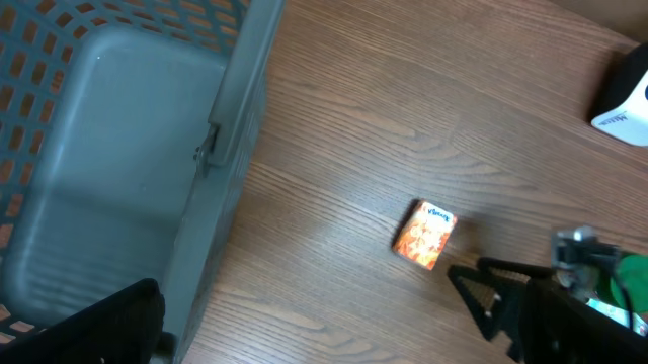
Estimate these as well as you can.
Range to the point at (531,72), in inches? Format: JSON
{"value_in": 18.1}
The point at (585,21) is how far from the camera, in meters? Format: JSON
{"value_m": 0.467}
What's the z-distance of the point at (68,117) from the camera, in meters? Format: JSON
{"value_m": 0.395}
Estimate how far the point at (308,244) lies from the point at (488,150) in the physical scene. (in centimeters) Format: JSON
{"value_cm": 27.7}
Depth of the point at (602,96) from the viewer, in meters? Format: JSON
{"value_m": 0.458}
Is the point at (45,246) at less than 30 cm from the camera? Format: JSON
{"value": false}
